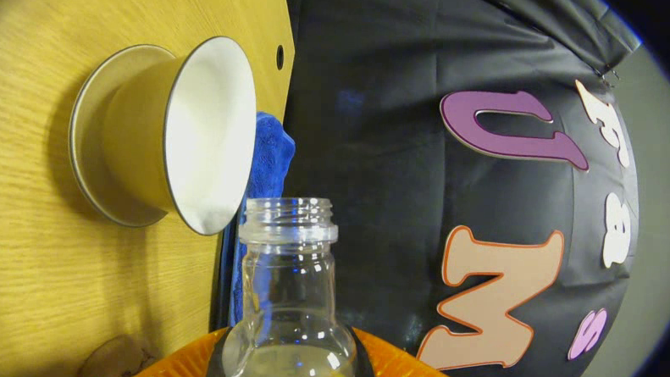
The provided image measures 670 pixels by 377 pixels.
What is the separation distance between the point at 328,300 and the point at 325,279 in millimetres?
11

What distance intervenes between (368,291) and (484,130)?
39.8cm

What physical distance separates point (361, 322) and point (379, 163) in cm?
33.4

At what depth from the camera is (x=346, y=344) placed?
0.096 metres

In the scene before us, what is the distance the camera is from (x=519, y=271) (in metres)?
0.434

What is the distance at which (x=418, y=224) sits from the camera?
18.53 inches

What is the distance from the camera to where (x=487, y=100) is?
0.509m

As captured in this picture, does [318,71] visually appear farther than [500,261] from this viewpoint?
Yes

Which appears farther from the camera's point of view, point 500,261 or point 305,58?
point 305,58

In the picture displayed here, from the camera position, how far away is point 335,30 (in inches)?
21.83

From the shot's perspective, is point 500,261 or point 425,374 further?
point 500,261

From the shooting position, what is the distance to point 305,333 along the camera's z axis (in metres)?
0.088

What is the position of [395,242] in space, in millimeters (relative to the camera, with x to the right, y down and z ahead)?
(109, 107, 467)

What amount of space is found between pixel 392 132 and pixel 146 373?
522 mm

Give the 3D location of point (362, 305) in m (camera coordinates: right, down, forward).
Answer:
(0.055, 0.236, 0.447)

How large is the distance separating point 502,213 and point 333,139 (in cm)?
37.0

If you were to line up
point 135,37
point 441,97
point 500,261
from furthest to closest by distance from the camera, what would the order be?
1. point 441,97
2. point 500,261
3. point 135,37

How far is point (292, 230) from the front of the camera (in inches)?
3.68

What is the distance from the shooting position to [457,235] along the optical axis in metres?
0.458

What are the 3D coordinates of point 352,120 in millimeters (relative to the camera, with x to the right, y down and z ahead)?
(37, -150, 516)

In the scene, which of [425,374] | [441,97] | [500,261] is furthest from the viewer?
[441,97]

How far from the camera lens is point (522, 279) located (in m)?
0.430

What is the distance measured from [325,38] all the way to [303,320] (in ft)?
2.149
